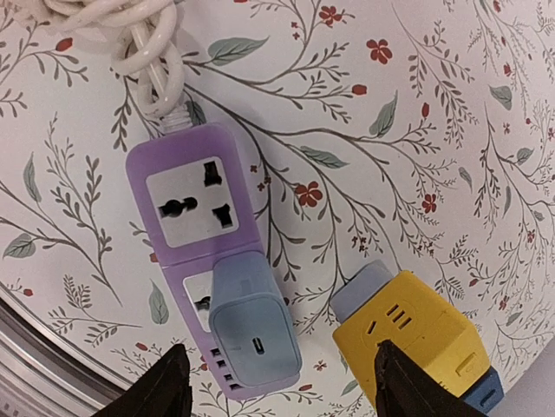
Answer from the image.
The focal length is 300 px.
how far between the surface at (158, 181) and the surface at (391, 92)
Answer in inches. 5.4 inches
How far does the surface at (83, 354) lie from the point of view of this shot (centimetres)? 16.2 centimetres
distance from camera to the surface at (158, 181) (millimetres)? 117 millimetres
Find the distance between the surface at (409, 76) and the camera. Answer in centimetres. 15.9 centimetres
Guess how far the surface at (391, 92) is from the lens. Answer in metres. 0.160 metres
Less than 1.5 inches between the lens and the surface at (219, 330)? No
